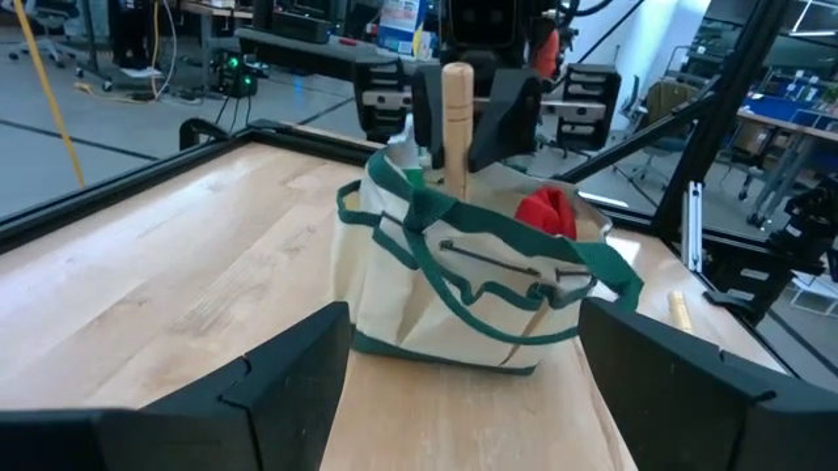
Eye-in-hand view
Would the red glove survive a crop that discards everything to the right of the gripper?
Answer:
No.
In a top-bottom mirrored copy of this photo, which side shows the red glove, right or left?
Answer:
Right.
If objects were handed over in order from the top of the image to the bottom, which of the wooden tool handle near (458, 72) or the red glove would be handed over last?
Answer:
The red glove.
